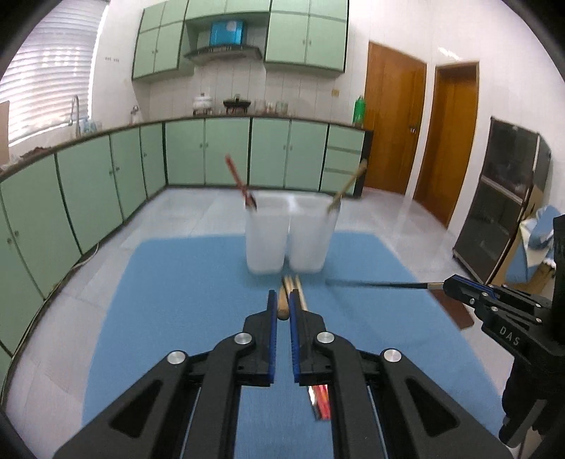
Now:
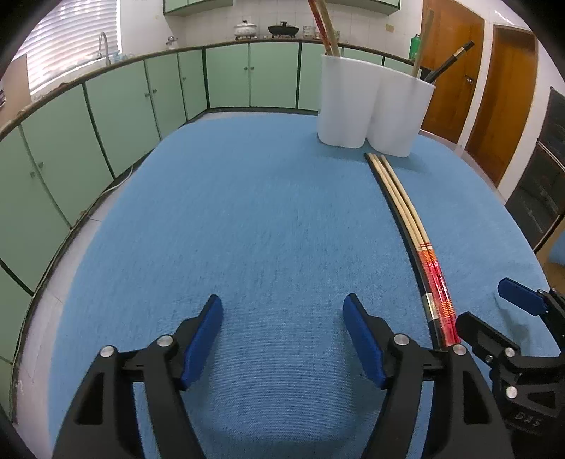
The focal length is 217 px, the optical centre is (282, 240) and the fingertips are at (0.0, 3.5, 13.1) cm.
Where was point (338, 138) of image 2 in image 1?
[260, 265]
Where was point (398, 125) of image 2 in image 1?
[311, 248]
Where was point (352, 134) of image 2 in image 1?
[271, 262]
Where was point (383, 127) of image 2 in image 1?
[297, 252]
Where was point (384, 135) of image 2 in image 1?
[298, 257]
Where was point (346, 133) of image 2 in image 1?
[267, 263]
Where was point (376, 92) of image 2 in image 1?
[288, 230]
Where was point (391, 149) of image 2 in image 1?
[305, 267]
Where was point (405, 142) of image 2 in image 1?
[318, 258]
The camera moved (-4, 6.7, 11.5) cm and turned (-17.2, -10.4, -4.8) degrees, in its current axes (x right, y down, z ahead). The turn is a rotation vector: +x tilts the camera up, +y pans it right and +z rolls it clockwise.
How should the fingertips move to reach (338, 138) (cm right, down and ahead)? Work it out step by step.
Match in image 1: (260, 265)
Lens distortion: too large to triangulate
Depth by eye ≈ 25.5 cm
Right of the camera ≈ 7.2 cm
Down from the camera ≈ -13.3 cm
From the fingertips = (right, down, depth) - fingertips = (7.2, -13.3, 25.5) - (0.0, 3.5, 13.1) = (7.2, -16.8, 12.4) cm
Would the fingertips close on that exact spot? no
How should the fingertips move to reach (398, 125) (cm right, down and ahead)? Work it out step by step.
Match in image 1: (311, 248)
Lens distortion: too large to triangulate
Depth by eye ≈ 22.6 cm
Right of the camera ≈ 15.2 cm
Down from the camera ≈ -15.0 cm
From the fingertips = (right, down, depth) - fingertips = (15.2, -15.0, 22.6) - (0.0, 3.5, 13.1) = (15.2, -18.5, 9.5) cm
Would the fingertips close on that exact spot? no
